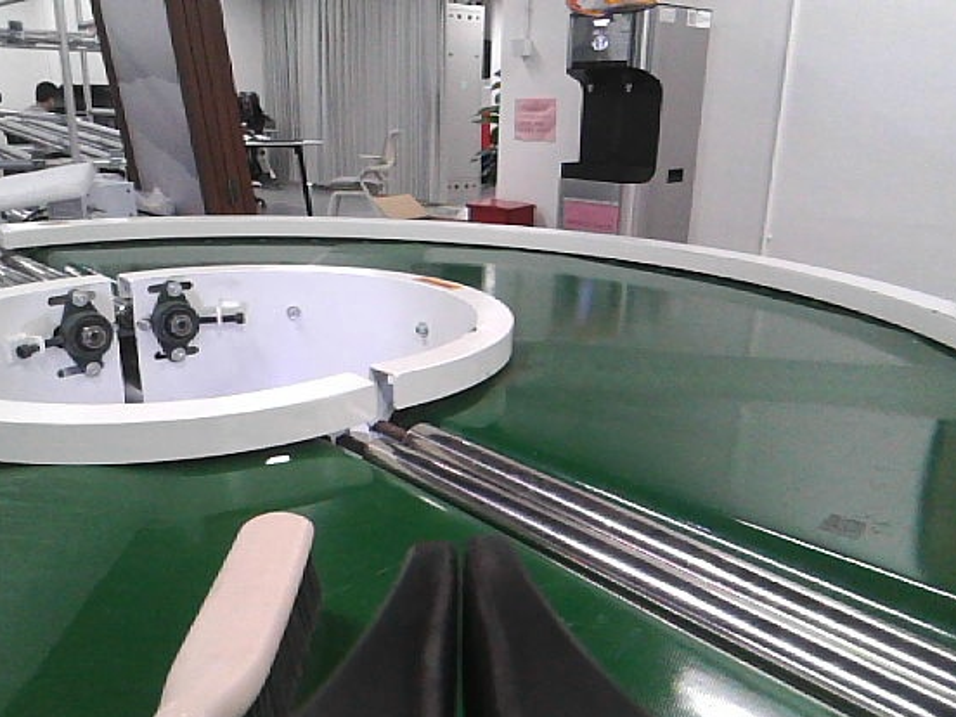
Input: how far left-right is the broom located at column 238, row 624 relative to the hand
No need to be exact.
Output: 8 centimetres to the left
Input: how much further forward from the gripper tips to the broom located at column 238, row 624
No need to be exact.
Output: 17 centimetres
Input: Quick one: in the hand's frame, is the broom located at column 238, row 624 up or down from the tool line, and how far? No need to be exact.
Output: 13 centimetres down
